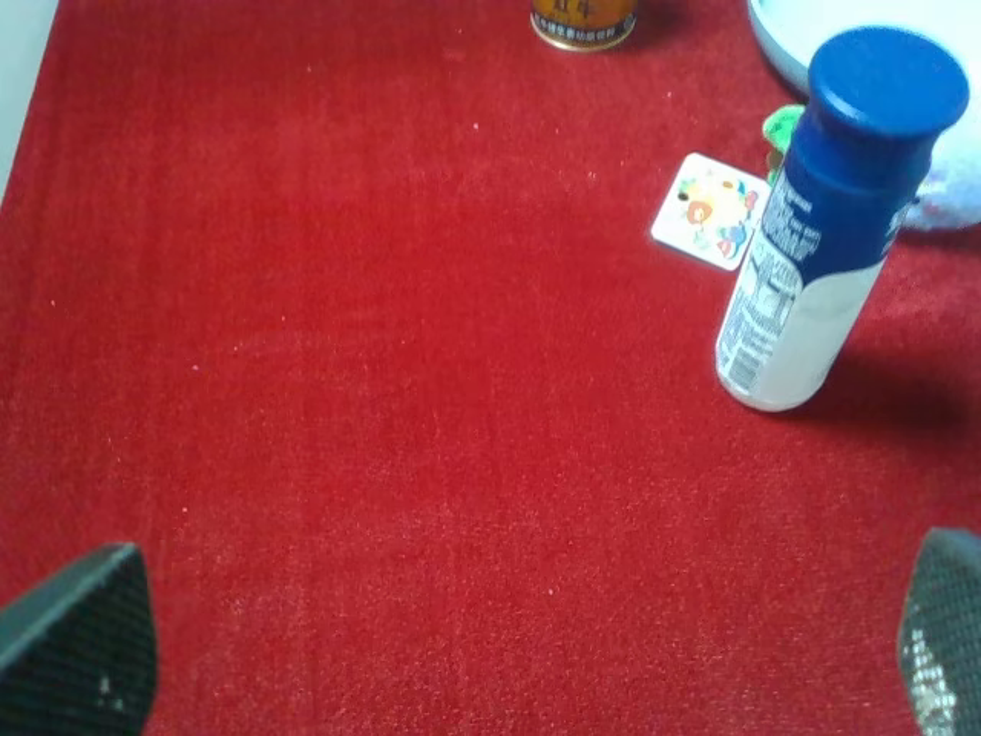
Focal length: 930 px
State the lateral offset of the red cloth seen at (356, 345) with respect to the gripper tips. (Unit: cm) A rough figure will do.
7 cm left
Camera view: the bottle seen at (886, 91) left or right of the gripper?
Right
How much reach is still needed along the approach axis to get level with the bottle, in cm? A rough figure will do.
20 cm
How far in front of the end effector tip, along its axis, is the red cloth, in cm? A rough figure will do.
32 cm
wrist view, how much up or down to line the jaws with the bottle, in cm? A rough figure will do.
4 cm up
